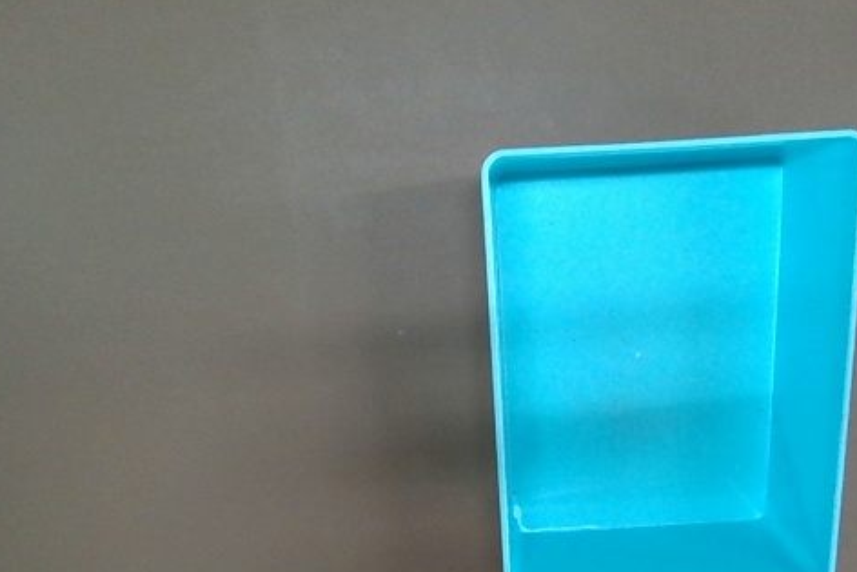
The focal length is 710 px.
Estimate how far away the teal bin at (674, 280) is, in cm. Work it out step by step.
Real size ~ 25.6 cm
Edge pixels: (494, 379), (850, 360)
Size in pixels = sqrt((850 - 494)**2 + (379 - 360)**2) = 357 px
Distance from the camera = focal length * real size / size in pixels = 710 * 25.6 / 357 = 50.9 cm
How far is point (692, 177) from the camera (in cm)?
52.9
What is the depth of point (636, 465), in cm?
59.0
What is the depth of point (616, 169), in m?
0.525
